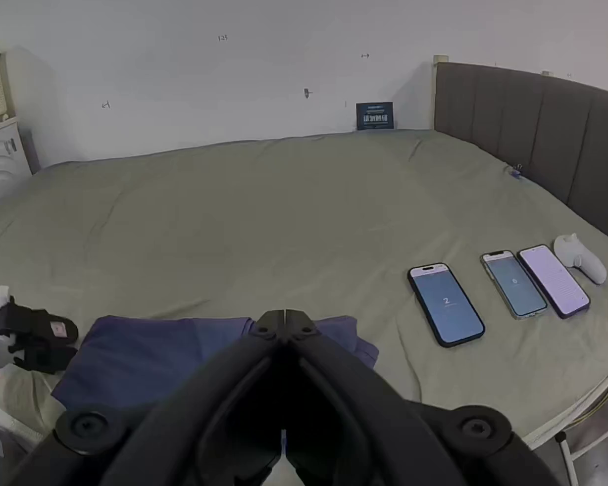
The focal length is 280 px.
Operator: Let me check the distance from pixel (324, 47) to pixel (173, 99).
(A) 1.615 m (B) 1.067 m (C) 0.466 m (D) 0.705 m
Robot: D
Operator: Let me check the distance from pixel (504, 47) to pixel (342, 29).
(A) 0.325 m (B) 0.903 m (C) 0.195 m (D) 0.542 m
Robot: B
Operator: Let me check the distance from pixel (502, 241) to pixel (380, 288).
(A) 0.581 m (B) 0.272 m
Robot: B
Operator: From this vantage point, how far off is pixel (174, 68)?
(A) 0.956 m (B) 1.639 m
Robot: A
Operator: Is pixel (502, 241) more distant from the camera than 1 m?
(A) Yes (B) No
Robot: B
Operator: Give the depth of pixel (342, 29) relative to the camera.
(A) 1.626 m (B) 0.932 m
Robot: B
Operator: Would you say pixel (380, 288) is behind pixel (173, 99), depth-wise, from the camera's view?
(A) Yes (B) No
Robot: B
